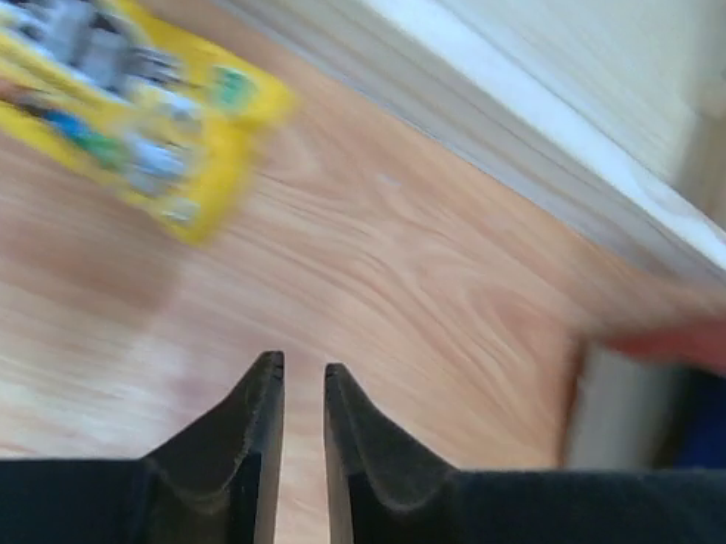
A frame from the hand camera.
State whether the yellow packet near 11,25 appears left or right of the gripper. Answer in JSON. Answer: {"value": "left"}
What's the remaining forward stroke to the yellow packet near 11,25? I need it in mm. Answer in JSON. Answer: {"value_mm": 61}
